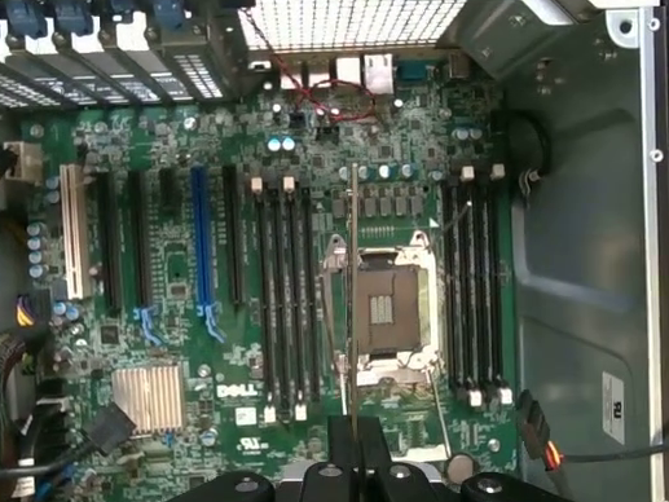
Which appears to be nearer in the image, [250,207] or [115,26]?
[115,26]

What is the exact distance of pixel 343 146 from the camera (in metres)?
0.343

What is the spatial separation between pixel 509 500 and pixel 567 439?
24.1 centimetres

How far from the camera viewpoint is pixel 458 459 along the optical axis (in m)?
0.354

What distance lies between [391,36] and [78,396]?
0.307 m

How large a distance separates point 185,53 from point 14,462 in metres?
0.237

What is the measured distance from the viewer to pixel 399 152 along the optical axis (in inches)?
13.61

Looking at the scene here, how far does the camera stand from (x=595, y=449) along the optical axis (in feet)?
0.868

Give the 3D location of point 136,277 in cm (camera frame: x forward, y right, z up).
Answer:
(33.3, -13.1, -1.8)

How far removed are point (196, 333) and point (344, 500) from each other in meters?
0.271

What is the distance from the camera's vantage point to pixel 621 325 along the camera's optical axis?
0.760ft

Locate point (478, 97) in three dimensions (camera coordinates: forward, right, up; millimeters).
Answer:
(348, 98, 105)

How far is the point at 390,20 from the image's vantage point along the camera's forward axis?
265mm

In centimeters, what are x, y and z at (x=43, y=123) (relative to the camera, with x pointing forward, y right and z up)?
(32.8, -19.4, 8.5)

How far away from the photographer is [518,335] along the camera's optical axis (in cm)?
35.2

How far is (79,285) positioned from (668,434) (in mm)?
321

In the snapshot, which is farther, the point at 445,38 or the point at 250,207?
the point at 250,207

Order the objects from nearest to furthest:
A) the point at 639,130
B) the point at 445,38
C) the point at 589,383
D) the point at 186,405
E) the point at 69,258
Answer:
the point at 639,130 → the point at 589,383 → the point at 445,38 → the point at 69,258 → the point at 186,405

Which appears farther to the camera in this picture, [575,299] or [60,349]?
[60,349]

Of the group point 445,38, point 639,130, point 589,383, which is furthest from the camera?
point 445,38

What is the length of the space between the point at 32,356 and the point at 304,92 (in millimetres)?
237

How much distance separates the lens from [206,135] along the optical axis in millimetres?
336

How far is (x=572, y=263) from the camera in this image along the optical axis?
0.279m
